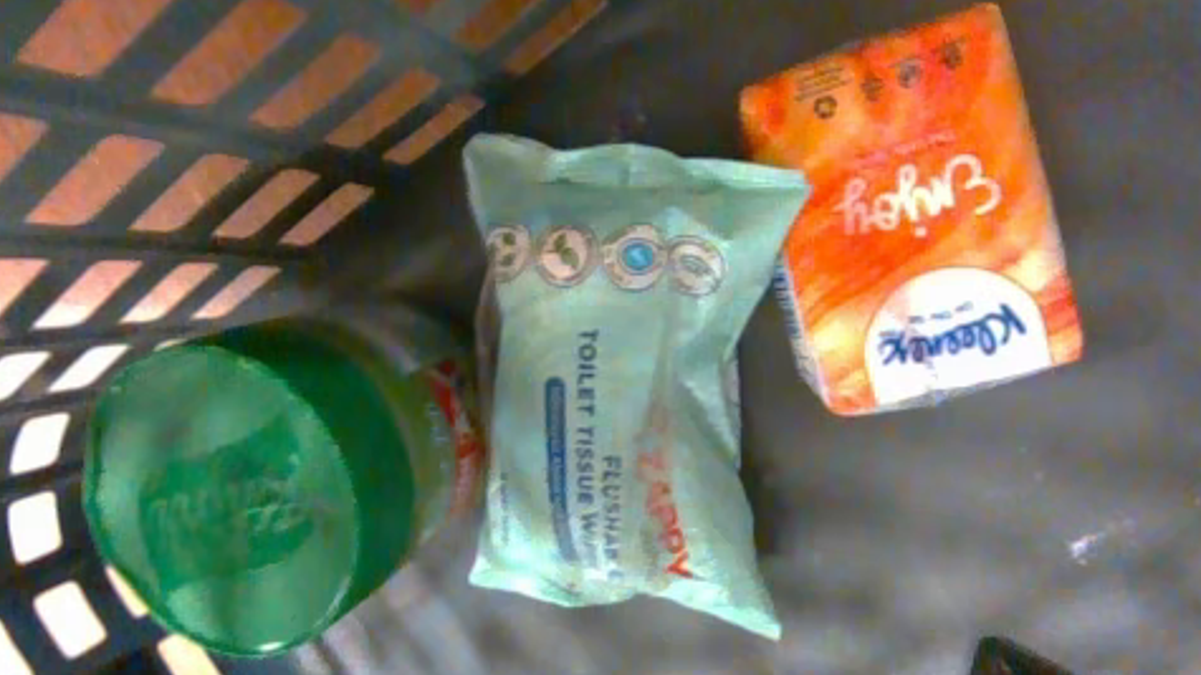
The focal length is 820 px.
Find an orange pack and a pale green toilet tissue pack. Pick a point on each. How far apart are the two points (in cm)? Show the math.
Orange pack: at (929, 299), depth ≈ 18.2 cm
Pale green toilet tissue pack: at (635, 233), depth ≈ 18.0 cm
Gap across the image ≈ 6.7 cm
Depth gap = 18.2 - 18.0 = 0.2 cm
Total distance = √(gap across the image² + depth gap²) = √(6.7² + 0.2²) = 6.7 cm
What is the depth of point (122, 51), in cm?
12.5
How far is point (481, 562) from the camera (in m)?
0.233
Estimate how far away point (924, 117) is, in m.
0.174
